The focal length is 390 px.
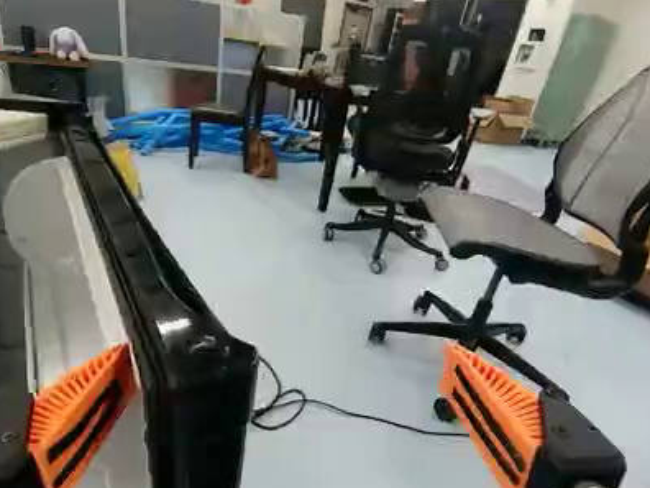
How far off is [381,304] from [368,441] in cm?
73.4

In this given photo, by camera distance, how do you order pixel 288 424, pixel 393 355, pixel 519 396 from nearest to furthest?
pixel 519 396 → pixel 288 424 → pixel 393 355

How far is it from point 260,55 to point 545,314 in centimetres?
266.7

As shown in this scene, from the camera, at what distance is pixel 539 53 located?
573.7 centimetres

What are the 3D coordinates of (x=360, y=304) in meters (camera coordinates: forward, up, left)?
(1.715, -0.267, -0.148)

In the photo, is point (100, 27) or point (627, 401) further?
point (100, 27)

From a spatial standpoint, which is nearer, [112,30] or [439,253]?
[439,253]

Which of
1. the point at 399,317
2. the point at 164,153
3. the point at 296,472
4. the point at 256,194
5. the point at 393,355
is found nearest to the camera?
the point at 296,472

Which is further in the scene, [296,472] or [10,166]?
[296,472]

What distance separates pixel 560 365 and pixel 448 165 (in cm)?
101.2

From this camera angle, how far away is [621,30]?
18.394 feet

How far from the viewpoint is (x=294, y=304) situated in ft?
5.316

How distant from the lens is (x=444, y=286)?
201.1cm

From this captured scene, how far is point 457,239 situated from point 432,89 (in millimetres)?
977

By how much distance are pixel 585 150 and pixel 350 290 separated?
3.259 ft

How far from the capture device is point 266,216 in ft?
7.996

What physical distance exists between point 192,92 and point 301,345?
314.4 cm

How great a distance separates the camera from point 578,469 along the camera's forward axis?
0.113m

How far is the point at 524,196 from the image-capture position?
3.805 meters

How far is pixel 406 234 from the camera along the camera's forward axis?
2.234m

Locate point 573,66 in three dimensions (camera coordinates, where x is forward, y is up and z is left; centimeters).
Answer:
(579.6, 241.2, -337.6)

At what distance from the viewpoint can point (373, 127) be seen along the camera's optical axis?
199.2cm

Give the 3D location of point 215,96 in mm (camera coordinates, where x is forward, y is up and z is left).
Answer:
(3847, 1445, 1081)
